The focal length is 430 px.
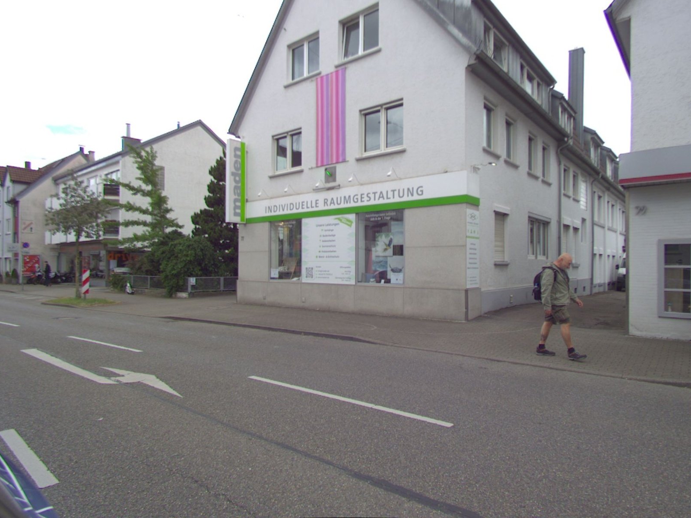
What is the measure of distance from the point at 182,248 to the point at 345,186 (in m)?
10.7

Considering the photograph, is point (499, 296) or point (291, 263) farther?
point (291, 263)

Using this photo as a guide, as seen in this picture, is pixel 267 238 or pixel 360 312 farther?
pixel 267 238

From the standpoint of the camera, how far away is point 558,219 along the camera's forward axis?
1777cm

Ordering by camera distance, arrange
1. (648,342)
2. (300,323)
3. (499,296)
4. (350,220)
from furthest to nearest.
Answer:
(350,220) → (499,296) → (300,323) → (648,342)

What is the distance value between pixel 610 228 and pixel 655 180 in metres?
22.4

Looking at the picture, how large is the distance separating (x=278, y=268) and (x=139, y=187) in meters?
16.3

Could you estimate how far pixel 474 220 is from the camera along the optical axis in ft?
37.0

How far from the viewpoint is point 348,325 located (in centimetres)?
1101

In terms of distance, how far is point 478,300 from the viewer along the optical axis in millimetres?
11223

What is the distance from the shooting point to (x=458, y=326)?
34.2 ft

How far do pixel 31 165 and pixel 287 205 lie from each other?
157 ft

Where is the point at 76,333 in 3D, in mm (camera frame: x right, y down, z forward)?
(-6400, 1723, 10351)

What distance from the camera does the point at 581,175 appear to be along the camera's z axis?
20934 mm

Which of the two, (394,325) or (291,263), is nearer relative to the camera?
(394,325)

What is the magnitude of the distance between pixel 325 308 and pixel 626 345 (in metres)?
8.45

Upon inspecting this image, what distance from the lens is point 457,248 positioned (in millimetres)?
11124

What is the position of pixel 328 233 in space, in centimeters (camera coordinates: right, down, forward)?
(-55, -79, 1403)

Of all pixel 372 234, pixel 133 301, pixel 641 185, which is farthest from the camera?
pixel 133 301

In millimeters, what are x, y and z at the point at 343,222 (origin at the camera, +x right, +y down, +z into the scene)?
(-70, -1103, 13640)

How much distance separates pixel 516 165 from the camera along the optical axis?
45.8ft

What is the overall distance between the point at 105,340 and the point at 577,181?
67.4 feet

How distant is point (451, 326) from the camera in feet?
35.1
